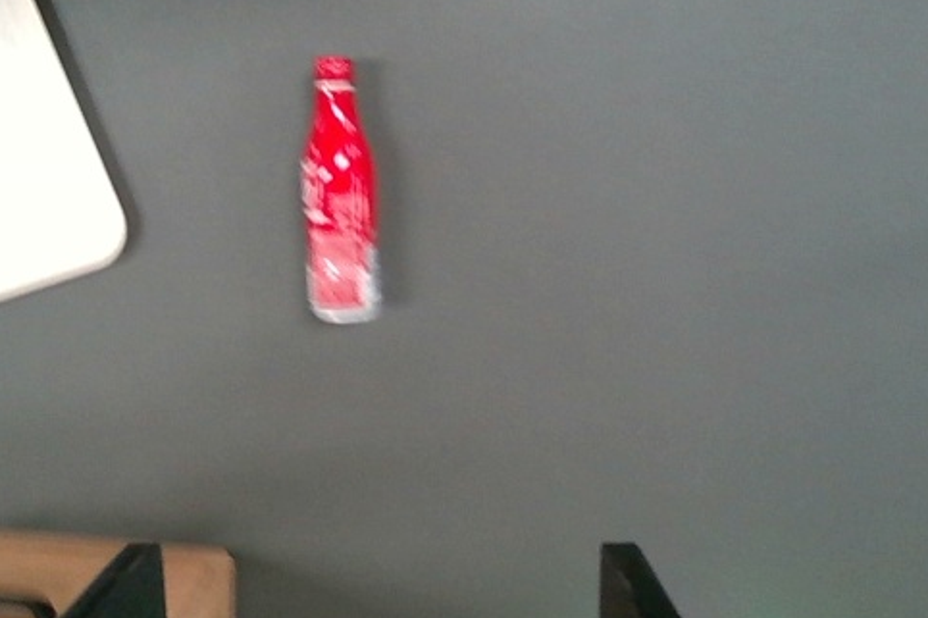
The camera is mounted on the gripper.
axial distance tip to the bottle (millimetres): 394
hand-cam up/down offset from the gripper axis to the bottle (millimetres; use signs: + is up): 105
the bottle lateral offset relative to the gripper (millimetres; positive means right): -52
